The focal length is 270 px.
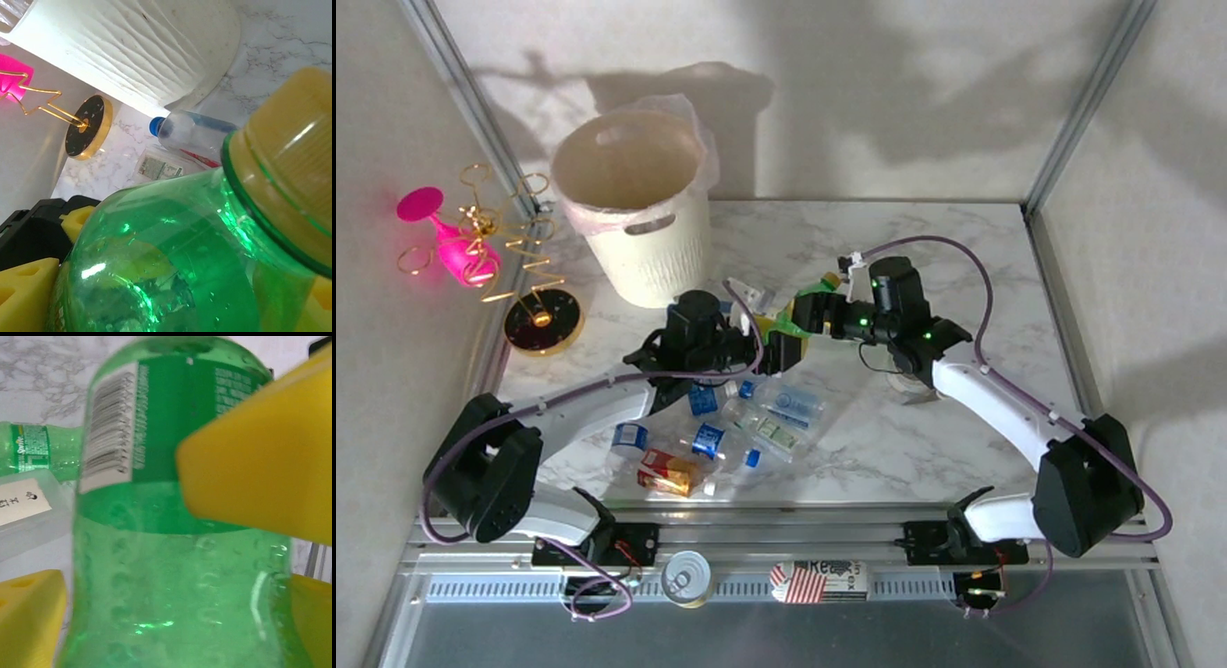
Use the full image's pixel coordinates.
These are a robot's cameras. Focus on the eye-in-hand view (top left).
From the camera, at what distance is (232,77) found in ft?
1.25

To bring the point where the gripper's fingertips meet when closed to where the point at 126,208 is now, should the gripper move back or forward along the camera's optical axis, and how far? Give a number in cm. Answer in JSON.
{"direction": "back", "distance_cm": 2.2}

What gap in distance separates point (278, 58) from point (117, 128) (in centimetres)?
31.6

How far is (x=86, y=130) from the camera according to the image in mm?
585

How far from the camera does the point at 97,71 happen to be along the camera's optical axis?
33.5 cm

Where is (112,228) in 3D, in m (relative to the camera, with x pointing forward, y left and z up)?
(0.069, 0.014, -0.016)

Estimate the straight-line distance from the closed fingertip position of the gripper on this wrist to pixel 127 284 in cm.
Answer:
3.6

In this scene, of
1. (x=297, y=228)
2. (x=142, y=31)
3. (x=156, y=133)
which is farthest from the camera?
(x=156, y=133)

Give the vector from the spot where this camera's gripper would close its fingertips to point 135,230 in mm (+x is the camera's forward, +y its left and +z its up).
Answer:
(-27, 5, 21)

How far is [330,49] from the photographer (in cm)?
30.1

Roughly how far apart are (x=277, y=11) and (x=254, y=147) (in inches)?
15.24

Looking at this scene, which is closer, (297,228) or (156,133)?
(297,228)

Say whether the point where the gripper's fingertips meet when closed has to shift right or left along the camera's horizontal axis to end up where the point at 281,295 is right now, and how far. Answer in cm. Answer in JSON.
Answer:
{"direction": "right", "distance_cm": 2.7}

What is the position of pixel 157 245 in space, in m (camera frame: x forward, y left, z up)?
(0.062, 0.002, -0.018)

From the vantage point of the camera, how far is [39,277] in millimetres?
74

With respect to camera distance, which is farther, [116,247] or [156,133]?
[156,133]

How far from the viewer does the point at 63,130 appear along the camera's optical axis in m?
0.70

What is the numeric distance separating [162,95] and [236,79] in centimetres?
10.4

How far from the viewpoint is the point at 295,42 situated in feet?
1.09

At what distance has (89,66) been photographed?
1.068ft

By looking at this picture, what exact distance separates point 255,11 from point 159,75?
0.18 meters

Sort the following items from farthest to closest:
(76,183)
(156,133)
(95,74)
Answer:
1. (76,183)
2. (156,133)
3. (95,74)

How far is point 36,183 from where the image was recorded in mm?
682

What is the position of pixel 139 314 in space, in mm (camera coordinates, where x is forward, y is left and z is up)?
(57, 6, -32)

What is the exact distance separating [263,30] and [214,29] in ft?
0.25

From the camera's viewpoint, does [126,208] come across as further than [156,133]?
No

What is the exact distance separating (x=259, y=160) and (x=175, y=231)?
0.081 ft
